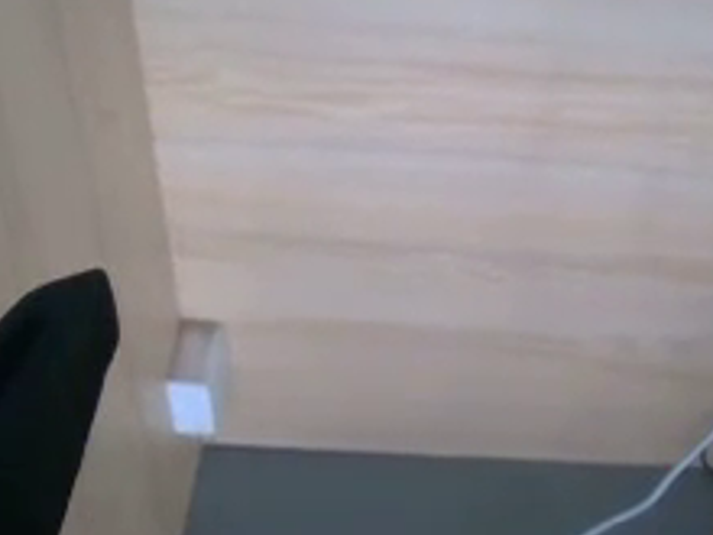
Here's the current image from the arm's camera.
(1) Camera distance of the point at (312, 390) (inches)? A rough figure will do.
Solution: ~45 inches
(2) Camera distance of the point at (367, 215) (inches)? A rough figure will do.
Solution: ~38 inches
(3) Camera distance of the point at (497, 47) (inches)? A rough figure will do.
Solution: ~33 inches
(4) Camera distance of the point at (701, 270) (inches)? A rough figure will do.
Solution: ~39 inches
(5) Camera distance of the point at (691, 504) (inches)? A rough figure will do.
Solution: ~45 inches
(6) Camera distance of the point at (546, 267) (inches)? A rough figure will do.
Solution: ~39 inches
